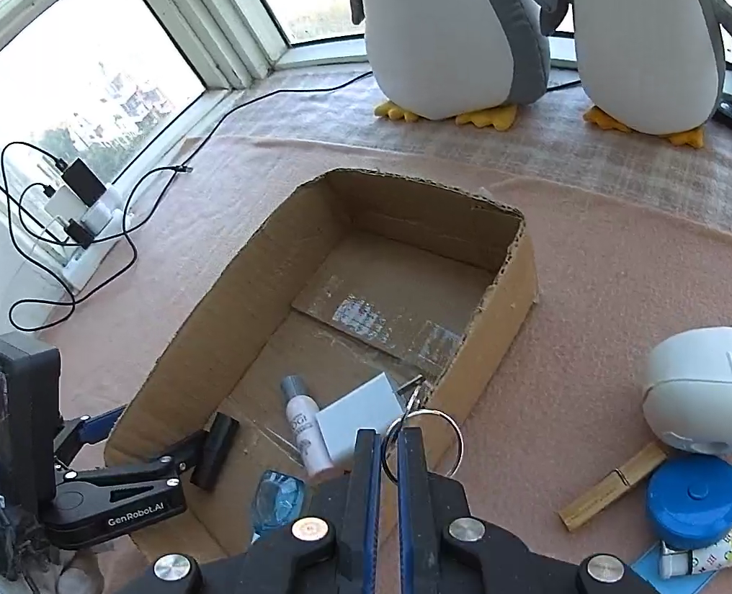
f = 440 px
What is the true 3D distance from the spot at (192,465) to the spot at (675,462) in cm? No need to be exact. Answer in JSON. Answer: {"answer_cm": 28}
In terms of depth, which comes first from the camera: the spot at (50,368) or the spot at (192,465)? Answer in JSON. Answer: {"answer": "spot at (50,368)"}
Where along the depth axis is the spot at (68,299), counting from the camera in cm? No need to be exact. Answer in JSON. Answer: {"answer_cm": 52}
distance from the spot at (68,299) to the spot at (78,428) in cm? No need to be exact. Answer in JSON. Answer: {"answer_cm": 33}
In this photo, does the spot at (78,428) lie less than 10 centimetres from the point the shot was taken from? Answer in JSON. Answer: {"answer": false}
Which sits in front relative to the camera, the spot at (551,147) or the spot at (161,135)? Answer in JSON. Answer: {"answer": "spot at (551,147)"}
